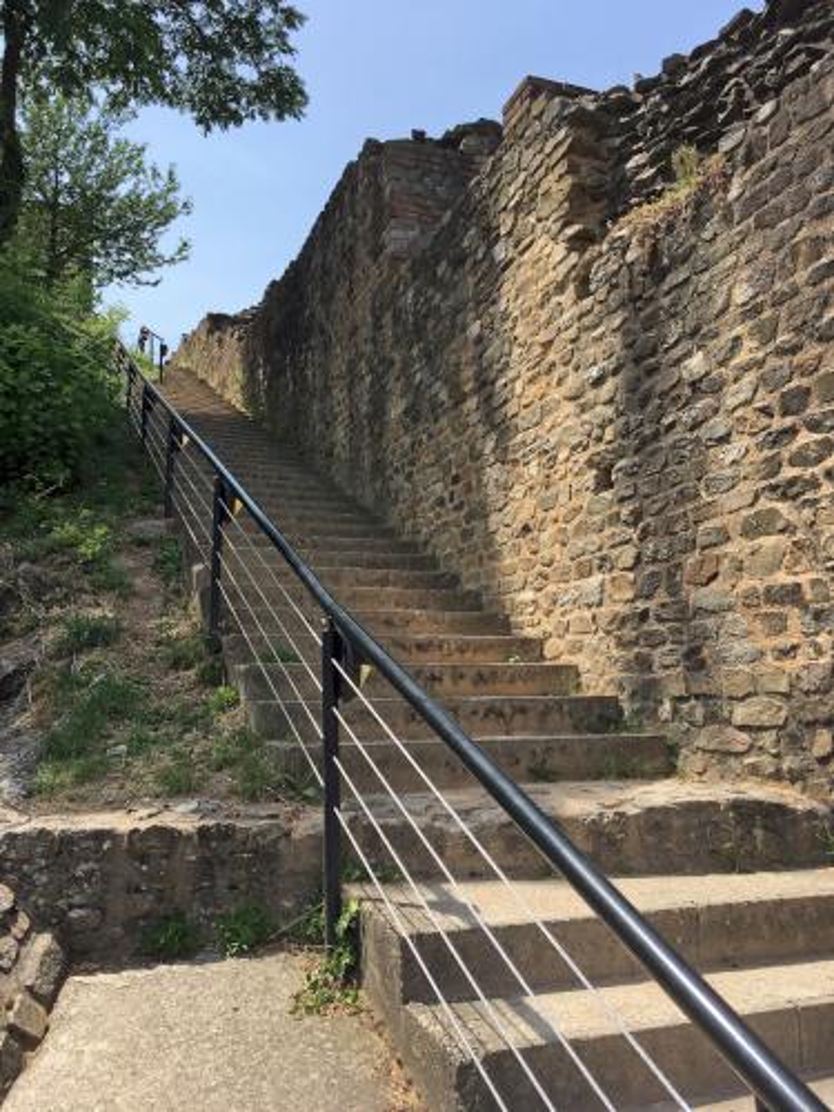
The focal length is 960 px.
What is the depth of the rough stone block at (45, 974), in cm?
281.4
